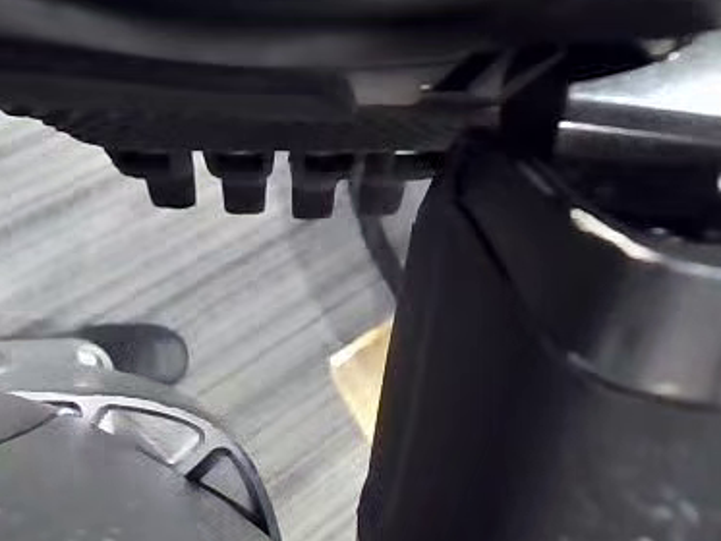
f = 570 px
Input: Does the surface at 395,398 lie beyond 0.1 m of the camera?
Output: No.
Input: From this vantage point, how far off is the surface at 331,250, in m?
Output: Around 0.673 m.
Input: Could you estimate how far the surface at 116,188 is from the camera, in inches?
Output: Around 22.5 in.
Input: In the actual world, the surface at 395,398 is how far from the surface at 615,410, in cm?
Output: Around 2.7 cm.
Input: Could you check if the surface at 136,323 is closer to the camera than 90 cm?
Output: Yes.
